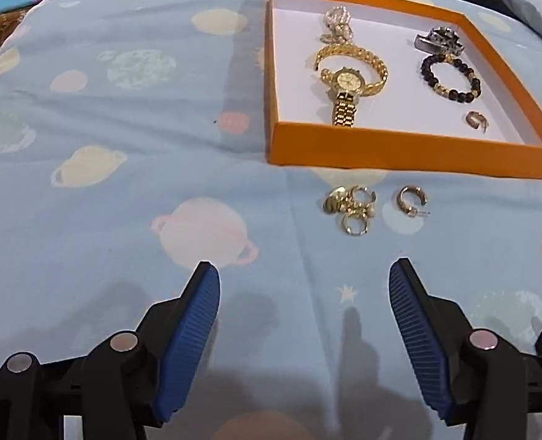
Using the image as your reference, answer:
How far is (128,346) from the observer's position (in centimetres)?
8.1

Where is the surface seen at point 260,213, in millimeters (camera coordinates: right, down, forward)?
(-5, -3, 193)

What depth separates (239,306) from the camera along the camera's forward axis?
16.5cm

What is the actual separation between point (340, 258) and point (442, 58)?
235 millimetres

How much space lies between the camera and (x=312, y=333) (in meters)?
0.161

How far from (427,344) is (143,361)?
6.7 cm

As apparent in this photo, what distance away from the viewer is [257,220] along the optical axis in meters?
0.191

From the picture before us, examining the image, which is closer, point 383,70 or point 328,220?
point 328,220

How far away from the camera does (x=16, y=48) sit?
0.250m

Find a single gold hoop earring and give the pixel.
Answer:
[410,199]

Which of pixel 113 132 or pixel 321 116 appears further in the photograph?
pixel 321 116

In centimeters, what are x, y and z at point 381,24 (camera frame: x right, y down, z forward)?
(10.7, -18.9, 32.5)

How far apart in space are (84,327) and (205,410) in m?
0.063

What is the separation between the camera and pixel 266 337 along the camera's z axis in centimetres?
15.8

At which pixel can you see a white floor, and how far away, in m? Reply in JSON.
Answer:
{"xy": [405, 104], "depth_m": 0.257}

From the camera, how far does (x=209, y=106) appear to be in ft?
0.763

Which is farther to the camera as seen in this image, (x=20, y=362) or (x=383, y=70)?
(x=383, y=70)

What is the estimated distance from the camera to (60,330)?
14.7 centimetres

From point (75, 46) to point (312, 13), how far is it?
8.57 inches

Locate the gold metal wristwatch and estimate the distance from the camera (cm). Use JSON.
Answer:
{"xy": [348, 83], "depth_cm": 23.7}
